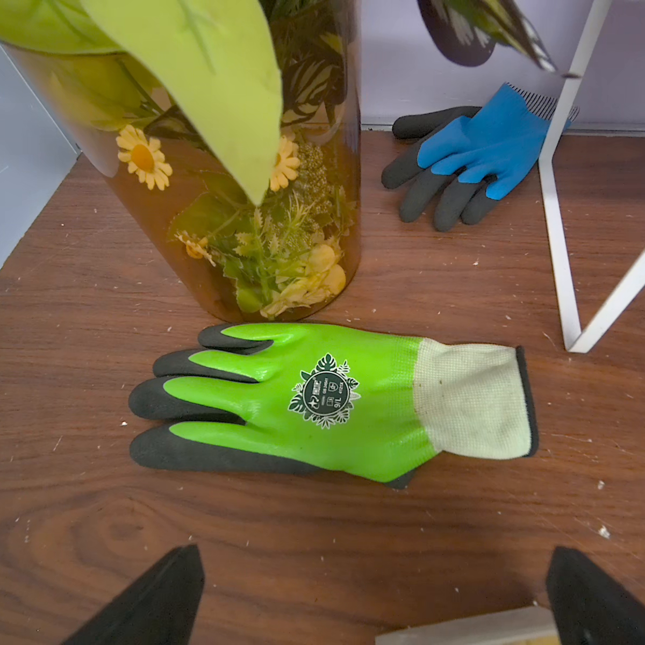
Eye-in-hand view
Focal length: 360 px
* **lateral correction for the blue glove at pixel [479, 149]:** right
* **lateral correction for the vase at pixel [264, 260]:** left
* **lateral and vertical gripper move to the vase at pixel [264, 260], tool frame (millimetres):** 61 left, then 32 up
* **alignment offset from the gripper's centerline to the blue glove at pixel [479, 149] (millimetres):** 100 right, then 88 up
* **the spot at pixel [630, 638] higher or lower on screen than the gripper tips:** lower
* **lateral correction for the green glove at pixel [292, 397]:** left
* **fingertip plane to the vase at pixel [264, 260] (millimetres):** 151
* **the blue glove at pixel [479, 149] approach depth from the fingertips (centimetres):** 29
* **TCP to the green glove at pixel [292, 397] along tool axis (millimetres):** 120
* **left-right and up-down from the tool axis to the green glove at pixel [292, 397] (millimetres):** 44 left, then 38 down
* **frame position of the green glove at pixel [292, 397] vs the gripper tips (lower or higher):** higher
